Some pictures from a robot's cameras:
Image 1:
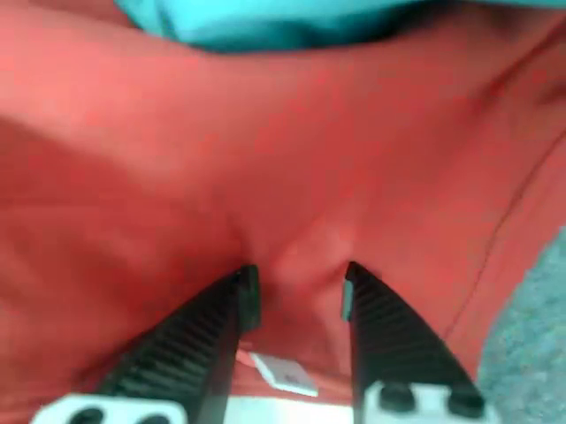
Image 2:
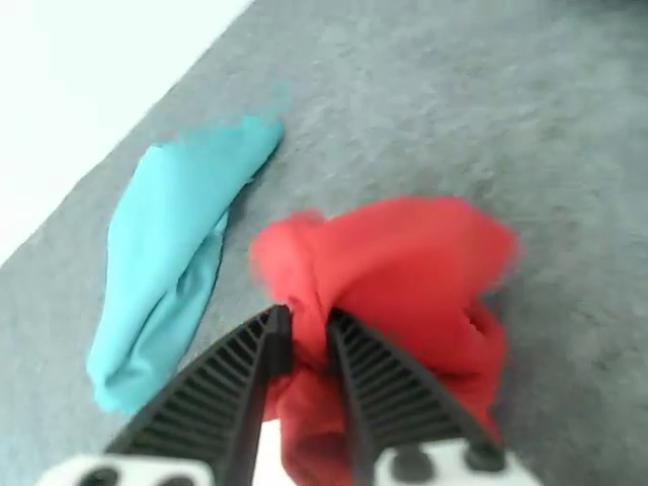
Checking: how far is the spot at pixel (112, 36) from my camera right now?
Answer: 41.5 centimetres
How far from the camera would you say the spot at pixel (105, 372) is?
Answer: 31.3 centimetres
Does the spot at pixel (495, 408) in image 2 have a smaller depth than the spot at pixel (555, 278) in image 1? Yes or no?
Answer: no
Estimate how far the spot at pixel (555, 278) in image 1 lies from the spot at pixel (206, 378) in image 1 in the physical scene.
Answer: 13.6 centimetres
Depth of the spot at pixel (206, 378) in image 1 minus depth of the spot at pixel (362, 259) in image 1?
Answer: -4.9 centimetres
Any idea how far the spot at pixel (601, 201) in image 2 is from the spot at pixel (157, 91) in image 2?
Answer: 41.2 centimetres
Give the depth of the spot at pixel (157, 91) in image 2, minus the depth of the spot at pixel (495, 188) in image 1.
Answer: 34.5 centimetres
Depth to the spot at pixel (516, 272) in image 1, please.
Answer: 14.1 centimetres
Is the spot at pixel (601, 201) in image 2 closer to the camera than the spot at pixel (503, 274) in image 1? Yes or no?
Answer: no
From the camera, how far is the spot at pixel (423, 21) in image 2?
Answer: 36.8 centimetres
